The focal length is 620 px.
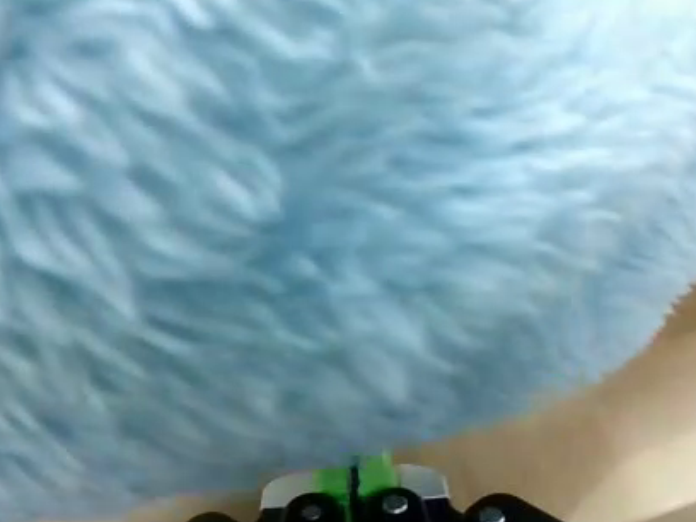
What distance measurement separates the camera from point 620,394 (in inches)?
7.19

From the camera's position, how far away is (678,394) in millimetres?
179

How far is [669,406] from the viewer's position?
0.575 ft

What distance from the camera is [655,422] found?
0.171m

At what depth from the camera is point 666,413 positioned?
173 mm

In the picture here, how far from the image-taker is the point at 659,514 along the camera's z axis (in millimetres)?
142

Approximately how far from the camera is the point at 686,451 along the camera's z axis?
0.159 meters

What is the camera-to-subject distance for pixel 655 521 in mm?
143
